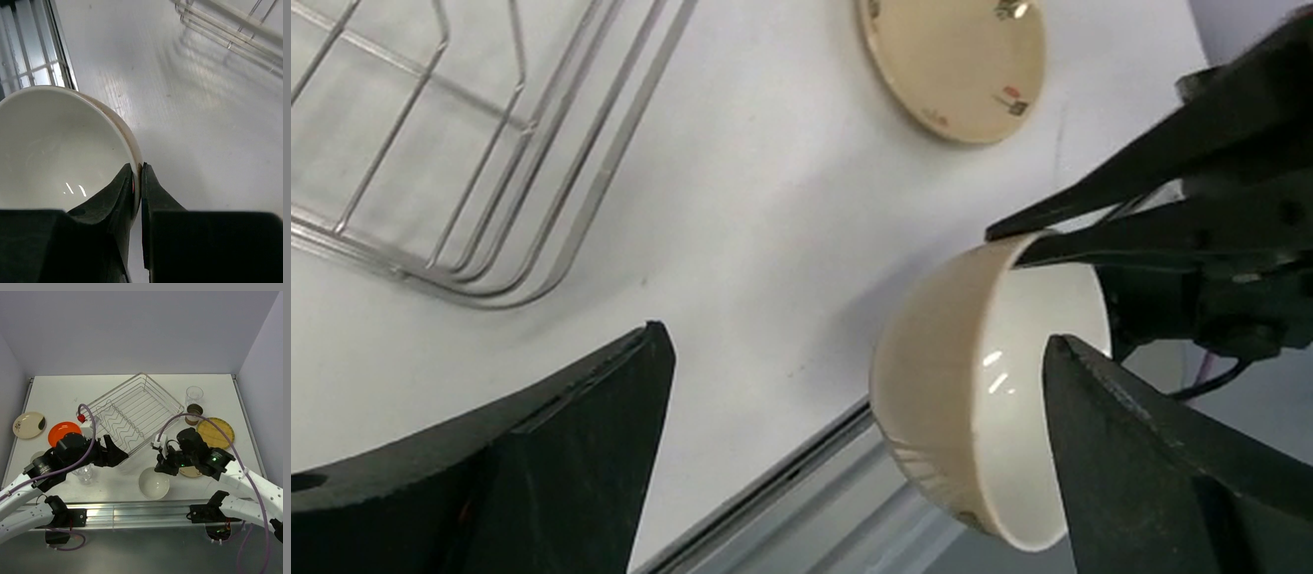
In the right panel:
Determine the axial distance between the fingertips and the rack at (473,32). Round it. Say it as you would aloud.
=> Seven inches.
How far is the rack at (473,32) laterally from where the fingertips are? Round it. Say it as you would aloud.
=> Seven inches to the left.
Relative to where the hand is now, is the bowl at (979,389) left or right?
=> Right.
